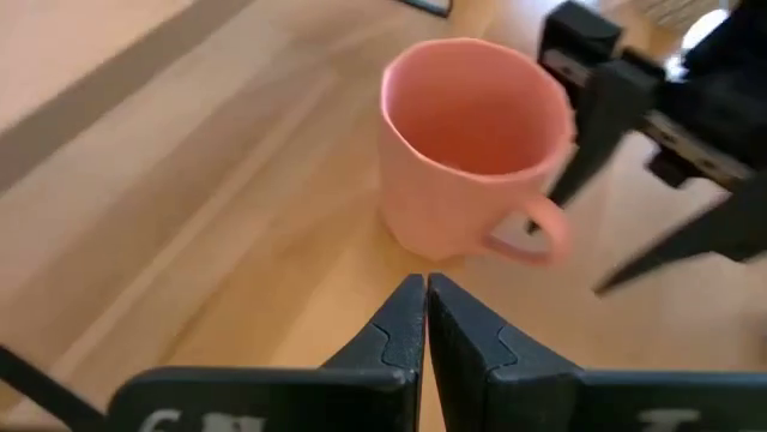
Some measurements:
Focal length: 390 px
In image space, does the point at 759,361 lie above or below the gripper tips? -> below
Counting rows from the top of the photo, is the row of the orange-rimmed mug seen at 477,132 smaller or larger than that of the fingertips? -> smaller
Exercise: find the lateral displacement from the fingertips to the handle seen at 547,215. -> 62 millimetres right
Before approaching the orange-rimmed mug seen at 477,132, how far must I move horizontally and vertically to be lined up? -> 42 millimetres right, 26 millimetres up
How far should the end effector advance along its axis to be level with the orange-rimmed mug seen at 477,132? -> 131 millimetres
